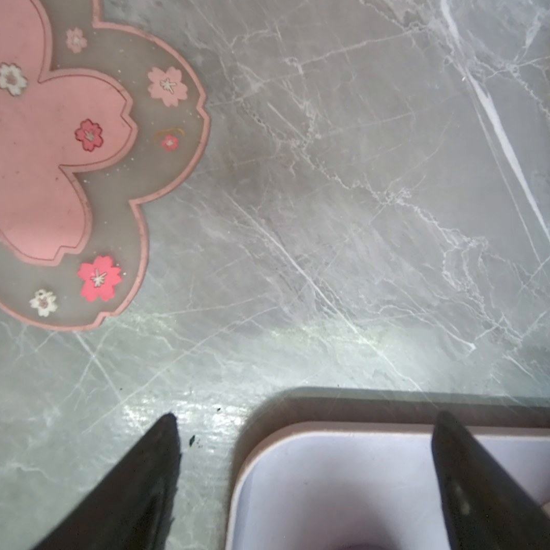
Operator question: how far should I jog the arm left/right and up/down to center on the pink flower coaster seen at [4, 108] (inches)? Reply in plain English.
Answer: 4.5 inches to the left and 2.7 inches up in the gripper's frame.
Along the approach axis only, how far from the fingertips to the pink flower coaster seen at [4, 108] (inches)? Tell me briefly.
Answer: I'd say 3.1 inches.
